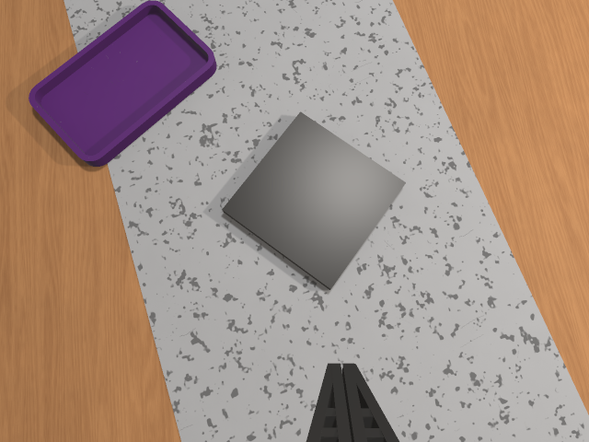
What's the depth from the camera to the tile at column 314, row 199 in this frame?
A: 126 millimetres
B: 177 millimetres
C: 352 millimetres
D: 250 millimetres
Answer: C
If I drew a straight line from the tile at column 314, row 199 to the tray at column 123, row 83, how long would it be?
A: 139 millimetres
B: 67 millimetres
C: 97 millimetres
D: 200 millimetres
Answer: D
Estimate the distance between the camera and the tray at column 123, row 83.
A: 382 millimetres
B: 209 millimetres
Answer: A
